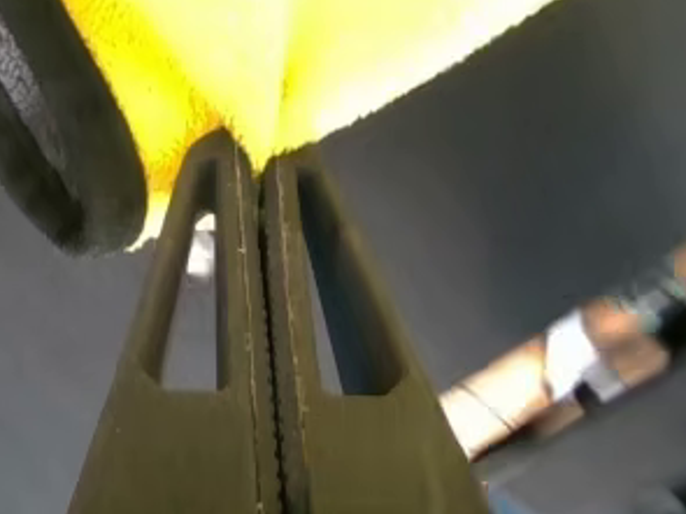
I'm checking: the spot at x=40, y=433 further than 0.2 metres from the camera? Yes
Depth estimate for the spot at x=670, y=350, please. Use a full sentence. The spot at x=670, y=350 sits 0.317 metres from the camera.
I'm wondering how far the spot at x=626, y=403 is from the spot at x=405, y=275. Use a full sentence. The segment joining the spot at x=405, y=275 and the spot at x=626, y=403 has a length of 0.131 metres.
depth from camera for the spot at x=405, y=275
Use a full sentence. The range from the camera to the spot at x=405, y=275 is 0.250 metres.
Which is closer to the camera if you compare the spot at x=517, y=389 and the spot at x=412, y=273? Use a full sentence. Of the spot at x=412, y=273 and the spot at x=517, y=389, the one nearer the lens is the spot at x=412, y=273.
